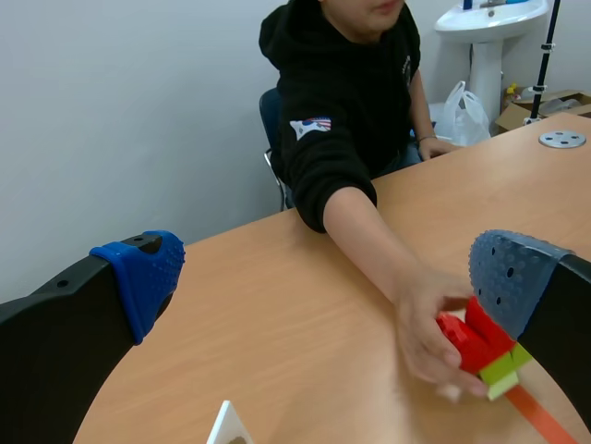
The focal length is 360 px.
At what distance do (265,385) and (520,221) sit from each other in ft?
1.391

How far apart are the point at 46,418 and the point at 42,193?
2.921 ft

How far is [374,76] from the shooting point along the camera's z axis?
0.737 metres

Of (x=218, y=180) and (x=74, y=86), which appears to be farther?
(x=218, y=180)

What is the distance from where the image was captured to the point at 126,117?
0.845 m

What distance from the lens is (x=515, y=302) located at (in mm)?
94

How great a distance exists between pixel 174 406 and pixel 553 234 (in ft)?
1.724

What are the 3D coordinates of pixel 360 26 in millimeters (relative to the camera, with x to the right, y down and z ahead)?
(109, -357, 635)

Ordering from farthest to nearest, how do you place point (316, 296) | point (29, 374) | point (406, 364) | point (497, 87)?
1. point (497, 87)
2. point (316, 296)
3. point (406, 364)
4. point (29, 374)

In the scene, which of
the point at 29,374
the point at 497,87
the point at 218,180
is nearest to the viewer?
the point at 29,374

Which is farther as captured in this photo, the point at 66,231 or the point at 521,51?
the point at 521,51

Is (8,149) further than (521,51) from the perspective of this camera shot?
No

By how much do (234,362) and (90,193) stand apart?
0.641 metres

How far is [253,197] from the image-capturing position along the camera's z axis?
1.172 meters

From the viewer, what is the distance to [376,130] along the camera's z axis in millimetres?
815

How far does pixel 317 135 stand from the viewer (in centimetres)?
58.7

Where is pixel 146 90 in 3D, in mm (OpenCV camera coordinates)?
(-360, -329, 853)

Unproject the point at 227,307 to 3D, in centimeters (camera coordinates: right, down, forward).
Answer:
(-9.7, 10.7, 49.4)

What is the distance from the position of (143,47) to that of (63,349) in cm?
91.6

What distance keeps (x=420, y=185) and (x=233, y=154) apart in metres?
0.603

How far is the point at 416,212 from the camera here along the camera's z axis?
0.589 meters

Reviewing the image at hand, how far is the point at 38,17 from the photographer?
0.692 meters

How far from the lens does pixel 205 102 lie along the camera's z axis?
37.73 inches
